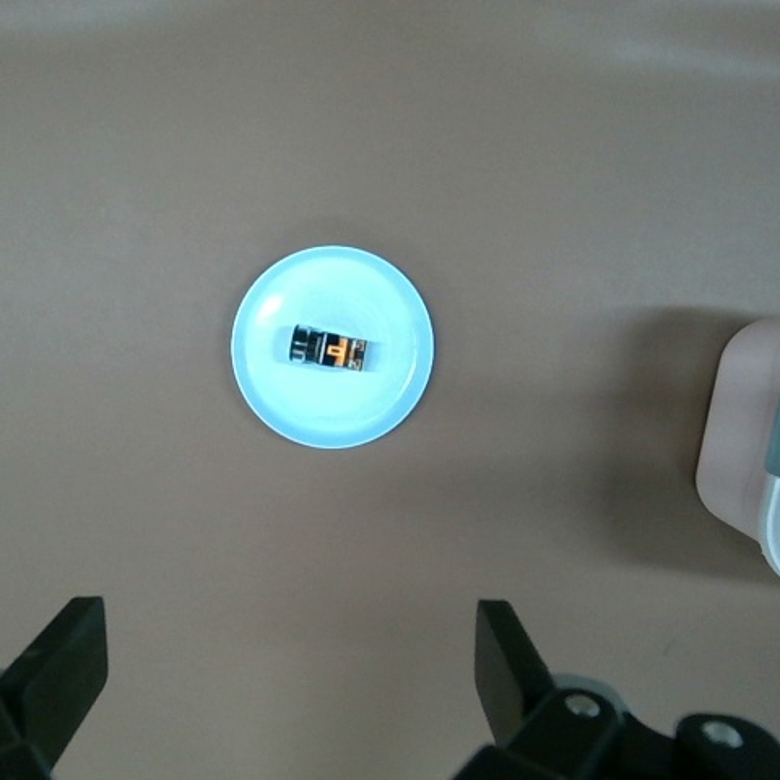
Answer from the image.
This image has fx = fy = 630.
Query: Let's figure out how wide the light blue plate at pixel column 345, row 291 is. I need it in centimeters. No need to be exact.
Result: 19
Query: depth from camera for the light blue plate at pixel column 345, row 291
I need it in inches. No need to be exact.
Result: 23
